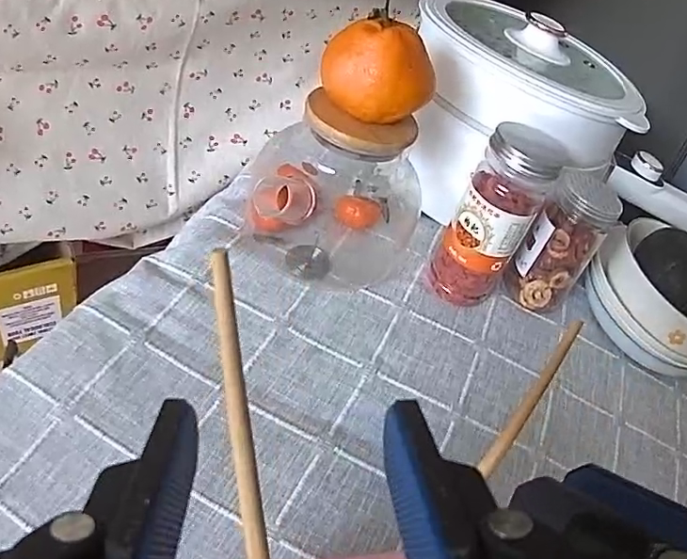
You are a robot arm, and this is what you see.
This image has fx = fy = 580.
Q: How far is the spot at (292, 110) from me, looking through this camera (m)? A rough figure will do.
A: That's 0.64 metres.
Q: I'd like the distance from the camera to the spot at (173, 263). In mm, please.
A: Roughly 416 millimetres.
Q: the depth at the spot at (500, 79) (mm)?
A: Close to 423 millimetres.
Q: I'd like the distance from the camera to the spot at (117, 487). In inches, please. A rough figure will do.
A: Looks like 3 inches.
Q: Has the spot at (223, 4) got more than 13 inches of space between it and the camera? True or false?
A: true
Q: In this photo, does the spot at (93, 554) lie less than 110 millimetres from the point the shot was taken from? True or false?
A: true
